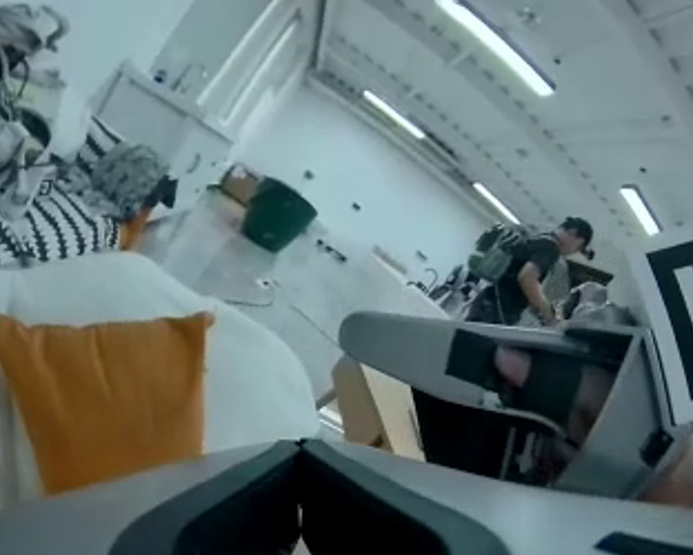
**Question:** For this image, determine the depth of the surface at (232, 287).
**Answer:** 204.9 cm.

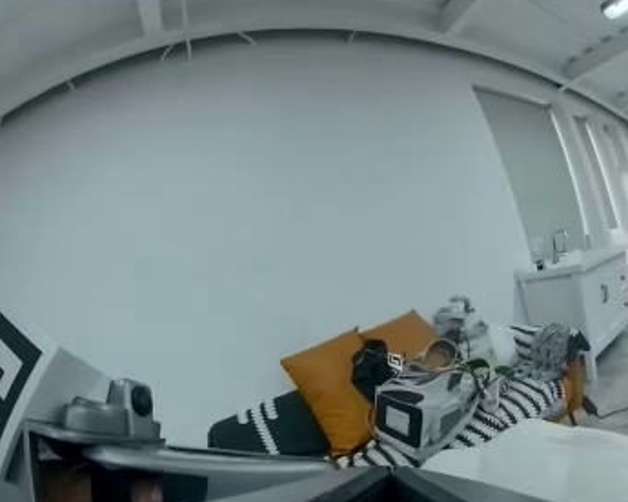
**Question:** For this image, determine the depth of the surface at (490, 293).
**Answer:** 153.7 cm.

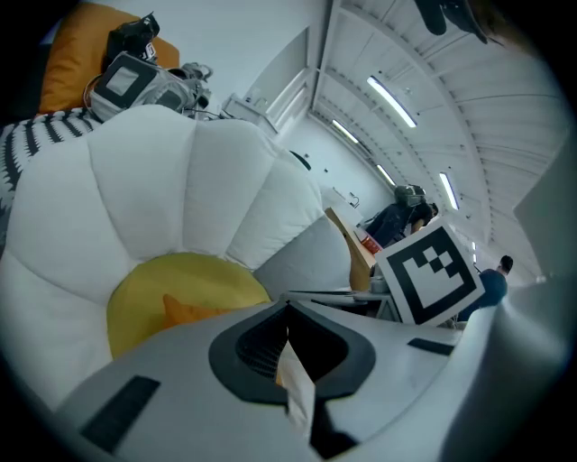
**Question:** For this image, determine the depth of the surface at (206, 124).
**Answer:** 25.5 cm.

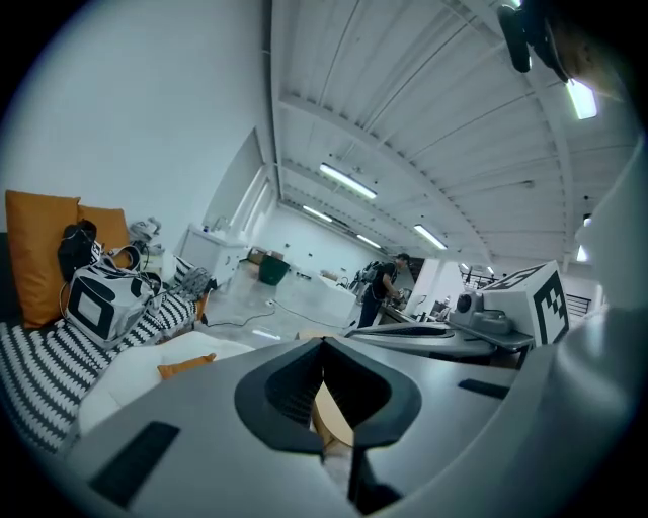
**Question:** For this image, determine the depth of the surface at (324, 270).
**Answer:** 485.3 cm.

